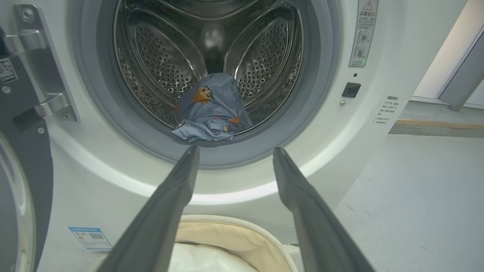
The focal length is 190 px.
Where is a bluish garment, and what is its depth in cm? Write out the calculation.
Location: (212, 117)
Edge pixels: (178, 124), (240, 99)
Apparent span = sqrt((240 - 178)^2 + (124 - 99)^2) = 67 px
Real span: about 14.8 cm
Depth = focal length * real span / apparent span = 190 * 14.8 / 67 = 42.0 cm
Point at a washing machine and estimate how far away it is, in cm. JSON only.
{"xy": [326, 59], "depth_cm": 24.1}
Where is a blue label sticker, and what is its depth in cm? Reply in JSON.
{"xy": [89, 235], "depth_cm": 42.8}
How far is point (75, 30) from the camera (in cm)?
19.5
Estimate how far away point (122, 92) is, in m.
0.281
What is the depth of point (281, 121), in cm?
33.0
